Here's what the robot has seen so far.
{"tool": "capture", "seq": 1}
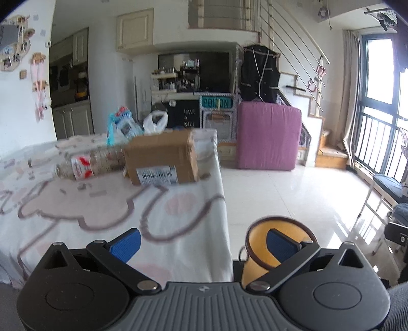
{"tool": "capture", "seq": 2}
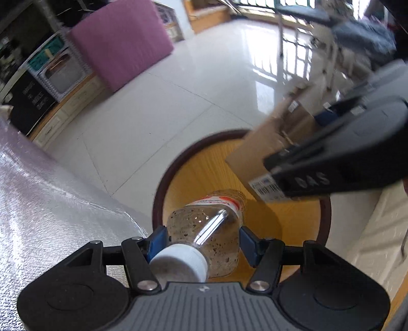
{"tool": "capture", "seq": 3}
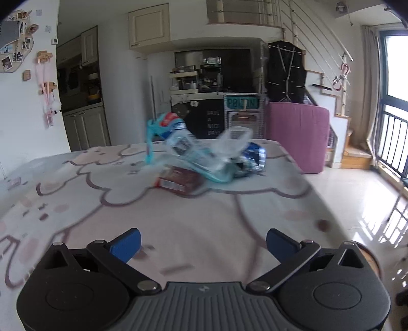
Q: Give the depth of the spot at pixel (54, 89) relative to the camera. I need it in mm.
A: 857mm.
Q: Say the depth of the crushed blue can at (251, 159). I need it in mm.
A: 389mm.
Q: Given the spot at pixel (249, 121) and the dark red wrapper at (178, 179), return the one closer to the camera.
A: The dark red wrapper at (178, 179).
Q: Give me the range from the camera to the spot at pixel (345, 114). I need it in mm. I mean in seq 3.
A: 2042mm.
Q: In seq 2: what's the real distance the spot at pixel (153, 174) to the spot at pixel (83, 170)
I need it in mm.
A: 591mm.
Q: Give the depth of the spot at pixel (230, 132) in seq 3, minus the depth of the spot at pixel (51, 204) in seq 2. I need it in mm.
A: 99mm.
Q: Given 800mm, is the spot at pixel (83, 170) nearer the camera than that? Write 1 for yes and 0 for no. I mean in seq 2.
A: 0
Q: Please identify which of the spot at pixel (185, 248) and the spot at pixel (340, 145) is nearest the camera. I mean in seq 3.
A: The spot at pixel (185, 248).
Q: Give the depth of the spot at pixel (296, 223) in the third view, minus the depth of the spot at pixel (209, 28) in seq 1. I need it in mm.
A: -1305mm.
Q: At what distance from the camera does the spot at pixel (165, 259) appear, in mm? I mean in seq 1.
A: 210mm.
